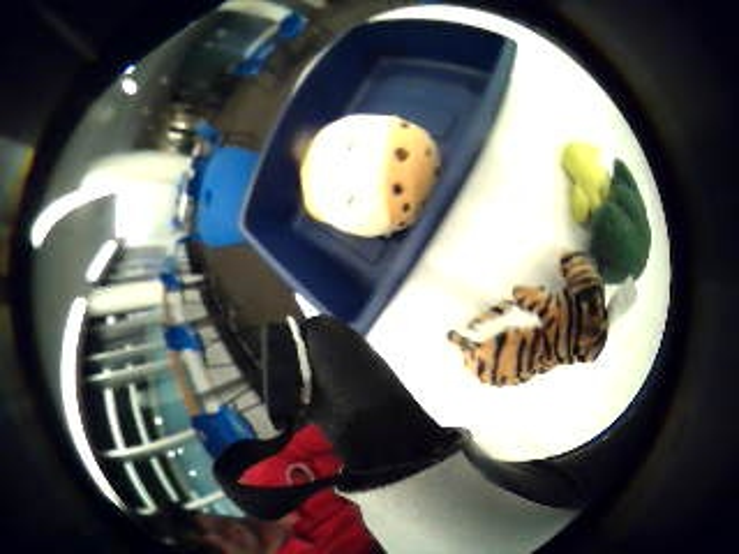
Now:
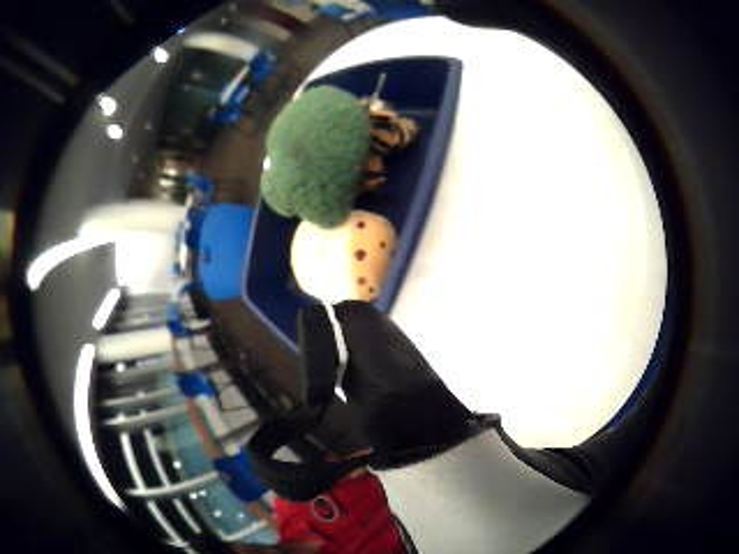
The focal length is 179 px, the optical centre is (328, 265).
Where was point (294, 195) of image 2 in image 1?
moved
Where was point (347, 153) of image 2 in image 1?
moved
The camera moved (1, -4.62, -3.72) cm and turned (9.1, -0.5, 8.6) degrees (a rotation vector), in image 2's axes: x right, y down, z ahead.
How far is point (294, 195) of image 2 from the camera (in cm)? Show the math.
In image 1: it moved, so can't triangulate
Estimated depth ≈ 18.3 cm
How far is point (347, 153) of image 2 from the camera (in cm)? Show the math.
In image 1: it moved, so can't triangulate
Estimated depth ≈ 15.6 cm
